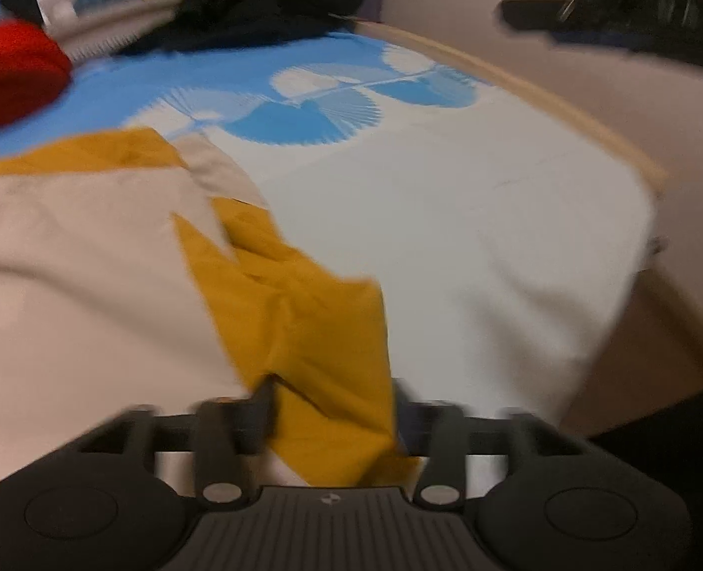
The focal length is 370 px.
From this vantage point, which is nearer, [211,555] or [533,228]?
[211,555]

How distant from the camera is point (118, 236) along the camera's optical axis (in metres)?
0.195

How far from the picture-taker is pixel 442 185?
41.2 cm

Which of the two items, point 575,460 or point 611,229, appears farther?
point 611,229

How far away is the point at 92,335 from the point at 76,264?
5.1cm

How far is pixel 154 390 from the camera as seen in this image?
0.489 ft

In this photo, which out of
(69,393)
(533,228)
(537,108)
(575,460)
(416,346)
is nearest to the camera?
(575,460)

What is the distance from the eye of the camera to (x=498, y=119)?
23.46 inches

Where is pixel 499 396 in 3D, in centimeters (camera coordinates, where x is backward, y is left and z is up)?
(-24.2, -10.6, -7.9)

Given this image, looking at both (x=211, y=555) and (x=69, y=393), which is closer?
(x=211, y=555)

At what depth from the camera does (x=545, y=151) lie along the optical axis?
53.9 centimetres

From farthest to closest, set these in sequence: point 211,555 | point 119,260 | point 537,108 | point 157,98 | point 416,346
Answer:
point 537,108 > point 157,98 > point 416,346 > point 119,260 > point 211,555

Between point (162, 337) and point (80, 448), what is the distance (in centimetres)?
10.4

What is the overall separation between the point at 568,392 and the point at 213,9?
1.125 metres

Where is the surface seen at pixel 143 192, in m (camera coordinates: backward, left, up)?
(-0.221, 0.143, 0.066)

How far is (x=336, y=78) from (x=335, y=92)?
8.5 cm

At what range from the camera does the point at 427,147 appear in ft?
1.554

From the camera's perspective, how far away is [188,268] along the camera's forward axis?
0.188 m

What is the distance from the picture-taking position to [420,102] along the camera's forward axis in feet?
1.924

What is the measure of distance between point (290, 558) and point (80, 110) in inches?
31.42

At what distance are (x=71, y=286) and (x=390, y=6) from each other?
4.987ft

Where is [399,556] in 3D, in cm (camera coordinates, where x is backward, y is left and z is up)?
(-4.5, -0.8, -4.1)

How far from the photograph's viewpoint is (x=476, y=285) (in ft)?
1.026
